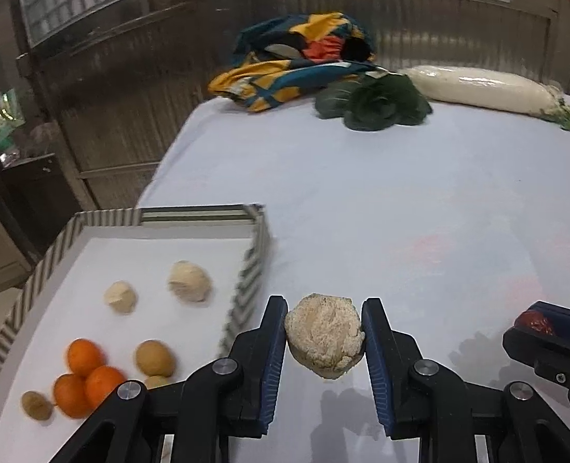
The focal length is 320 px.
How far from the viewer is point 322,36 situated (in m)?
0.531

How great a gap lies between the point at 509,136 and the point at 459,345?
35.7 cm

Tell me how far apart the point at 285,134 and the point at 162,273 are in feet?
0.854

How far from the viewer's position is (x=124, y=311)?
0.773 ft

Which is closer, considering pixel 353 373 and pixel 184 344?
pixel 353 373

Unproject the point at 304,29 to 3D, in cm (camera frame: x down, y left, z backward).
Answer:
(-38.5, -2.8, -52.4)

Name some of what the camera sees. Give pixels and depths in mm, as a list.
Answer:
- tray (252, 257): 225 mm
- oranges (83, 370): 179 mm
- counter (431, 205): 282 mm

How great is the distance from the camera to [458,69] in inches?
16.89

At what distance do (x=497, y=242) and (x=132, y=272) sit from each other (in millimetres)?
330

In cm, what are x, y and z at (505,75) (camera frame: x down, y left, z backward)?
(-27.0, -36.6, -39.9)

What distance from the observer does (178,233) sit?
0.293 m

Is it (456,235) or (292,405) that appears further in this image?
(456,235)

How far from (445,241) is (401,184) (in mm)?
89

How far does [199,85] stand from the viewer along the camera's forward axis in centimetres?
73.1

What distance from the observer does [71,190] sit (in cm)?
104.4

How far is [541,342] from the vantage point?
0.328 ft

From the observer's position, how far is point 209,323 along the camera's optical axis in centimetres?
22.2

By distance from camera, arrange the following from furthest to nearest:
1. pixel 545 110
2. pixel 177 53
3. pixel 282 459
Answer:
pixel 177 53 > pixel 545 110 > pixel 282 459
